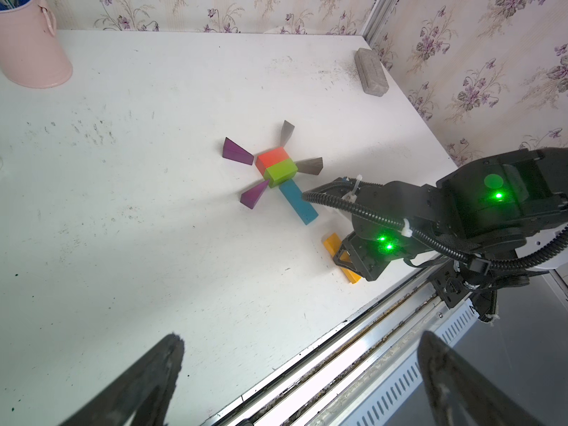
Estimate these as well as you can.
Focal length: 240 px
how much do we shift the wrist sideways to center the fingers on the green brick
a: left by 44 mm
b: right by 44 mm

a

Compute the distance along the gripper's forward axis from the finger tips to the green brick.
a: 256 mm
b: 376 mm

b

